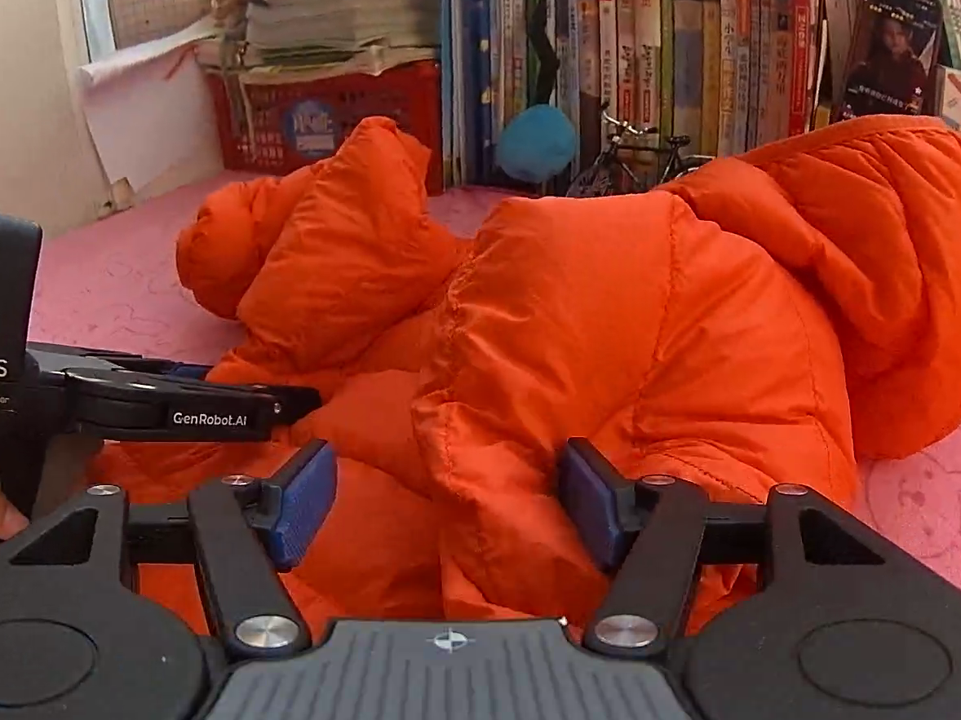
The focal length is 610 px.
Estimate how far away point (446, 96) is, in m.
0.583
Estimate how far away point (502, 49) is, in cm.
53.9
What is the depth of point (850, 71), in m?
0.393
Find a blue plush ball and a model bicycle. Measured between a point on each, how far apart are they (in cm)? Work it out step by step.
Blue plush ball: pixel (538, 145), depth ≈ 53.1 cm
Model bicycle: pixel (610, 174), depth ≈ 51.7 cm
Gap in the image plane ≈ 6.8 cm
Depth gap = 53.1 - 51.7 = 1.4 cm
Total distance = √(gap in the image plane² + depth gap²) = √(6.8² + 1.4²) = 6.9 cm
